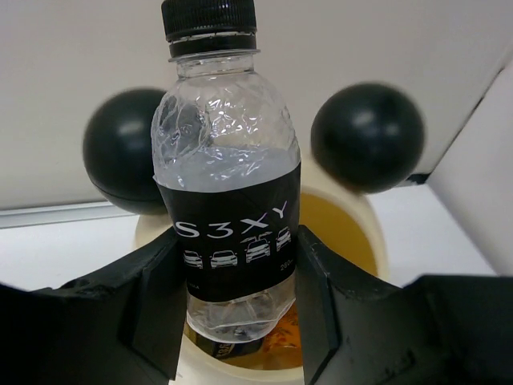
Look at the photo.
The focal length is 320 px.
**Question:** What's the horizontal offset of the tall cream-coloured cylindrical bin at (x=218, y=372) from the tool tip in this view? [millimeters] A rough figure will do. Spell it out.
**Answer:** Left by seventeen millimetres

